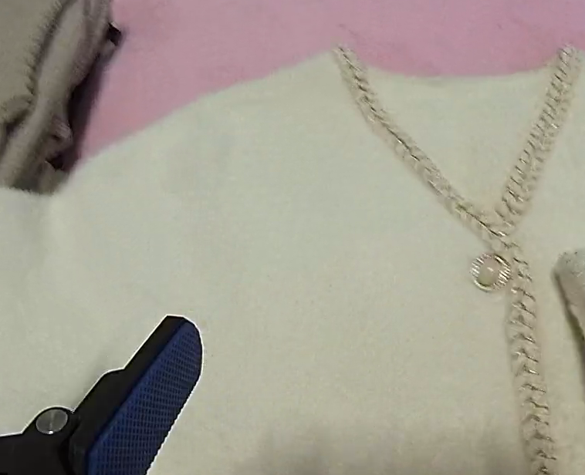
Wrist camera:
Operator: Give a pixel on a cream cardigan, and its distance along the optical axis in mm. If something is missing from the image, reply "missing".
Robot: (316, 253), 273 mm
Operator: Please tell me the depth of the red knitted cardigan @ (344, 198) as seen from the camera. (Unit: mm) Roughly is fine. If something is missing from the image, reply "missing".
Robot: missing
